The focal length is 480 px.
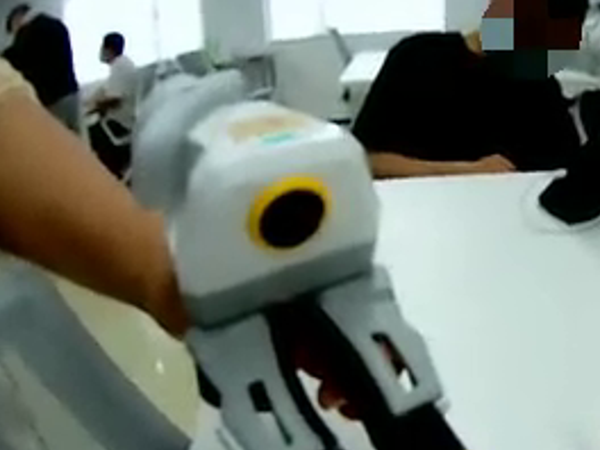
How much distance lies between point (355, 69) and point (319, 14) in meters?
2.174

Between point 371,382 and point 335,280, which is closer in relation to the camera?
point 371,382

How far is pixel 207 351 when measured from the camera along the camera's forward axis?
16.7 cm

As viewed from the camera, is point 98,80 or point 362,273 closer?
point 362,273

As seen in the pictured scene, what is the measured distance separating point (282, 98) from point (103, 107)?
179.6 cm

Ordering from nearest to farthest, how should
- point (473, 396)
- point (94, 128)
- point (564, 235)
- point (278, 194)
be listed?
point (278, 194) → point (473, 396) → point (564, 235) → point (94, 128)

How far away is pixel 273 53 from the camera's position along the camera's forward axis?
4.494 meters

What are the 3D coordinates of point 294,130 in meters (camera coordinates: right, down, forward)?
(-0.003, -0.030, 0.153)

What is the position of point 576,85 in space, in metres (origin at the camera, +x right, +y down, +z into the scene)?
(1.187, -0.677, 1.840)

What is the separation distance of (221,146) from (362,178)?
4.8 cm

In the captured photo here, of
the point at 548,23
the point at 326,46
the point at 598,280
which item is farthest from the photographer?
the point at 326,46

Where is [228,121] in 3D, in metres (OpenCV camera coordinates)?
(-0.026, -0.035, 0.161)

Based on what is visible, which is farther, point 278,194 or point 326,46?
point 326,46

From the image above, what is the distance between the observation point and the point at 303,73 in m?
4.536

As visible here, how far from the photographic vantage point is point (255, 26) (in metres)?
4.415

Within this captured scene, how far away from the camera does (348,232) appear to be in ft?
0.549

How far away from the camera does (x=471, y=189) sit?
62.9 cm

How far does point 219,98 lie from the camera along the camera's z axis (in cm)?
17.1

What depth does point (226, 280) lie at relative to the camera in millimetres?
158

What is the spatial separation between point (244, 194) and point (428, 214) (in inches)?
18.01

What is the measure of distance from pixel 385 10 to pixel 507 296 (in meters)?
4.351

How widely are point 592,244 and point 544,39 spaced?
557mm

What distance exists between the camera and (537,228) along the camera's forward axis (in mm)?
491
